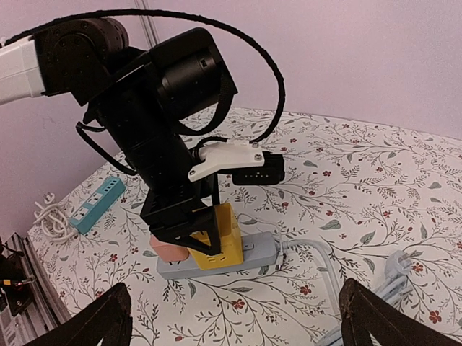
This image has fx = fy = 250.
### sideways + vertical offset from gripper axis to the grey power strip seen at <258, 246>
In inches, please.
1.4 inches to the right / 5.6 inches down

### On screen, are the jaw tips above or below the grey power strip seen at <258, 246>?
below

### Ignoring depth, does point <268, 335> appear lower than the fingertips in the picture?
yes

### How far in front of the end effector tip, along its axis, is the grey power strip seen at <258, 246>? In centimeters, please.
18.8 centimeters

